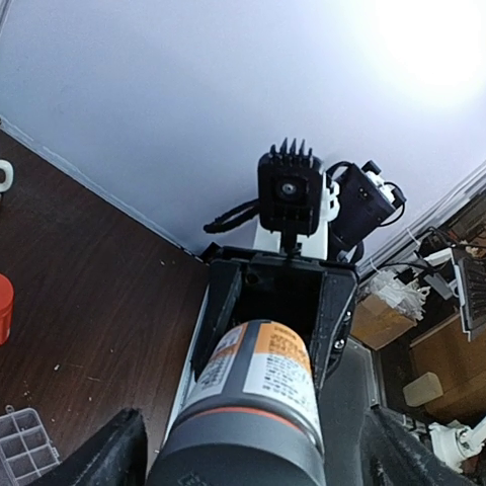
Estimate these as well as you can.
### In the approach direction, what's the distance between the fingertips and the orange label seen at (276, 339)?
roughly 5.4 centimeters

